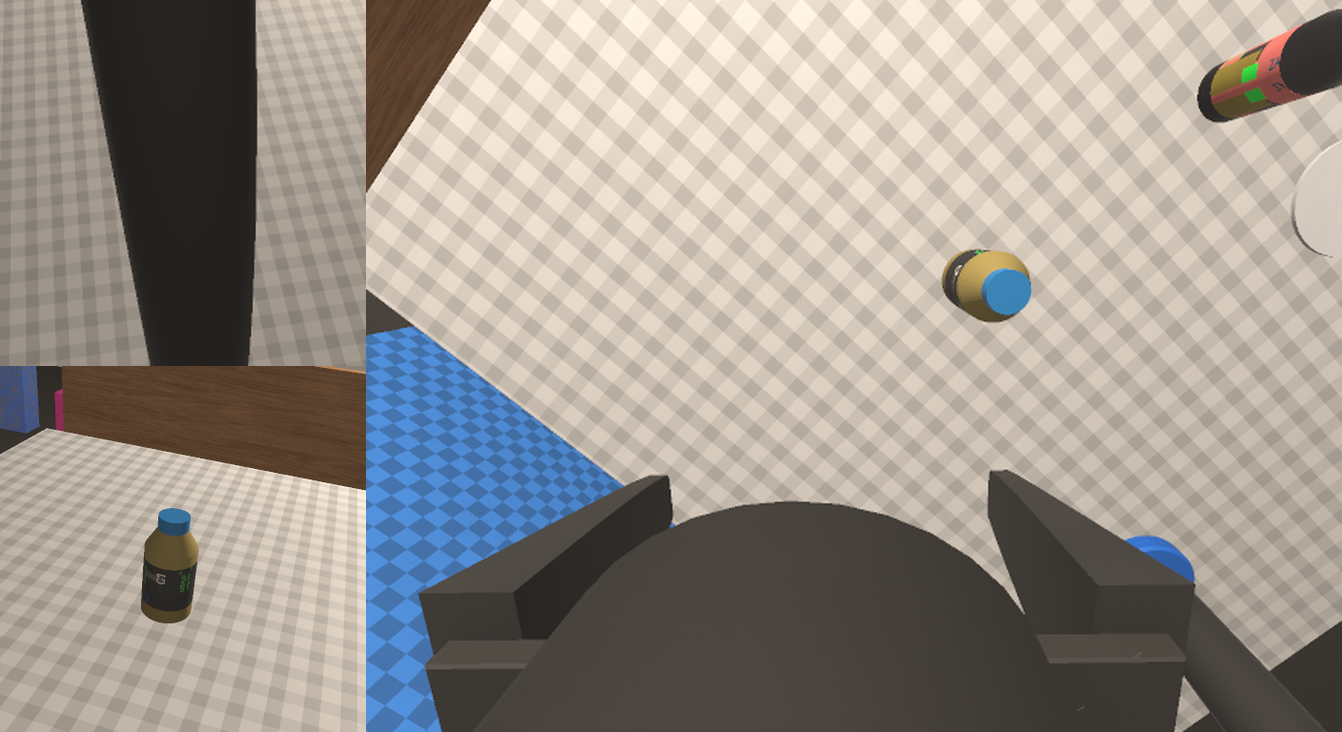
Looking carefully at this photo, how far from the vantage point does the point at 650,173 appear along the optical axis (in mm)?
404

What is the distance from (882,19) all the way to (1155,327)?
1.143 ft

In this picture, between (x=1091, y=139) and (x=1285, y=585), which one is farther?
(x=1285, y=585)

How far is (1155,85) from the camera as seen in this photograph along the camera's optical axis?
38.7 cm

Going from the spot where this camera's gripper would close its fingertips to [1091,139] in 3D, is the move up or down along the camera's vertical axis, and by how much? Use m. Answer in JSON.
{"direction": "up", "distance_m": 0.226}

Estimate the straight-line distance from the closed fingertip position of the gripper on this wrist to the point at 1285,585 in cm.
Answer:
61.1

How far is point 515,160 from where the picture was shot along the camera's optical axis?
401 mm

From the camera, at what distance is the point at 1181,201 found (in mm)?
409

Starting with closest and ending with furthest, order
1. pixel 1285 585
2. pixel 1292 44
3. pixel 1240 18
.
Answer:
1. pixel 1292 44
2. pixel 1240 18
3. pixel 1285 585

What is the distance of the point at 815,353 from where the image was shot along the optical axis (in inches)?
17.43

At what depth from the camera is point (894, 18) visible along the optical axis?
0.375 metres

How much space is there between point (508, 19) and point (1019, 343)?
1.613 feet

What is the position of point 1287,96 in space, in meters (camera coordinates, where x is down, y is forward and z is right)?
(-0.181, 0.325, 0.292)

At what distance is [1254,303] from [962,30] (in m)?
0.347

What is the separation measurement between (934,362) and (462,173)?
0.433 meters

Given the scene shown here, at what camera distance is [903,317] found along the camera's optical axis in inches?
17.11

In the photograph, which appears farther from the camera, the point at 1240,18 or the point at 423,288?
the point at 423,288

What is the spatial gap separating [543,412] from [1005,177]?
1.541 feet

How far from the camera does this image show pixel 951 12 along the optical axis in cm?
37.4

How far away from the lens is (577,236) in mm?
417

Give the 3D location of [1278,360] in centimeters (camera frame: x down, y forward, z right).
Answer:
(-0.5, 44.4, 39.0)

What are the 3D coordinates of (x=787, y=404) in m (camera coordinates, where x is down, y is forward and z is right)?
(0.037, 0.456, -0.063)

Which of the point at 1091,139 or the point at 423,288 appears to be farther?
the point at 423,288

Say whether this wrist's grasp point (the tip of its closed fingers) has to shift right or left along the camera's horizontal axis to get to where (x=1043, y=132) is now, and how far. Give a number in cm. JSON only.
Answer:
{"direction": "right", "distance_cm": 16.3}

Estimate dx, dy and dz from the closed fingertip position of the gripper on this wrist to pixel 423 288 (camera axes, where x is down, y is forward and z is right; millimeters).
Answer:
(-109, 276, -374)

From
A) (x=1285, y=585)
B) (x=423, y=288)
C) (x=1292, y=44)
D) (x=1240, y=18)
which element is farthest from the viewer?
(x=1285, y=585)

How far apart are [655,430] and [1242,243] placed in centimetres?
55.2
